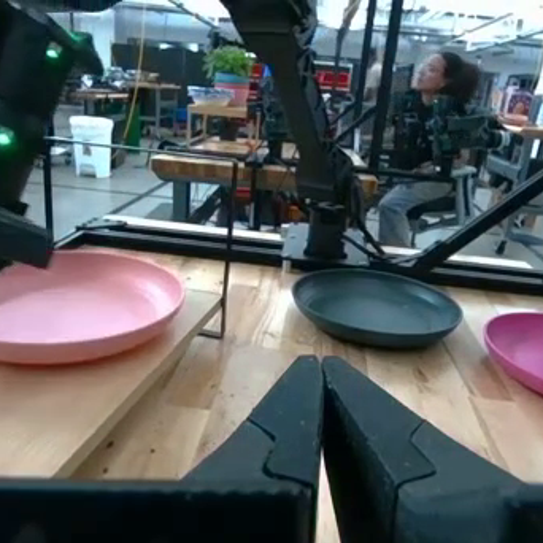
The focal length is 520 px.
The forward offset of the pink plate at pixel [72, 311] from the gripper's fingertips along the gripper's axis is 330 millimetres.
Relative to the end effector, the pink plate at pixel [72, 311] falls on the left.
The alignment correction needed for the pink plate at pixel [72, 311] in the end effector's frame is 196 millimetres to the left and 121 millimetres down.
